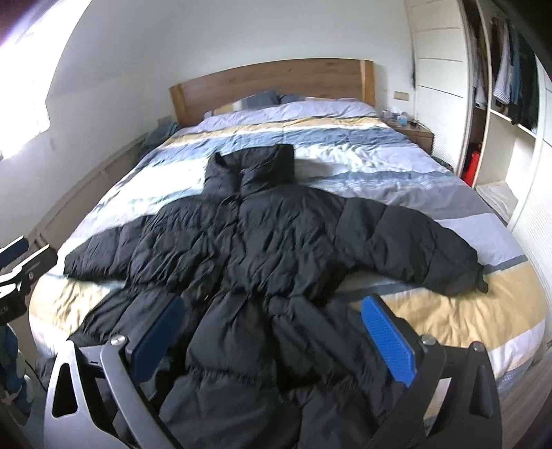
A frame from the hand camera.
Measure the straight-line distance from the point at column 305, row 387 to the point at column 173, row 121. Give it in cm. 223.5 cm
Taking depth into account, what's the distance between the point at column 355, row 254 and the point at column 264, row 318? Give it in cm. 19.9 cm
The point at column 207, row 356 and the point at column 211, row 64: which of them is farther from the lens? The point at column 211, row 64
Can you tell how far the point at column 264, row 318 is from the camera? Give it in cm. 28.8 cm
